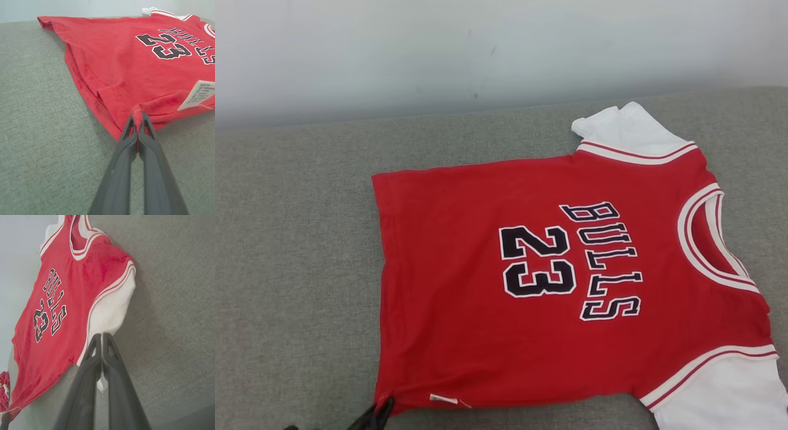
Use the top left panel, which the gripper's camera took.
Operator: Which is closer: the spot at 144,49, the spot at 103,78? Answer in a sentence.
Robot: The spot at 103,78 is closer.
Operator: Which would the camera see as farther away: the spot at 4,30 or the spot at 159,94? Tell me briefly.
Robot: The spot at 4,30, I'd say.
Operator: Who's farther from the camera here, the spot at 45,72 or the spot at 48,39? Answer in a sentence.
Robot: It would be the spot at 48,39.
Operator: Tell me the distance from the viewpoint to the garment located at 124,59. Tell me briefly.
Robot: Depth: 232mm.
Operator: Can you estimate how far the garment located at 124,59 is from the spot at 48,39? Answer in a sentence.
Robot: I'd say 136mm.
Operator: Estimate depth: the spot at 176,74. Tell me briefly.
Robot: Somewhere near 224mm.
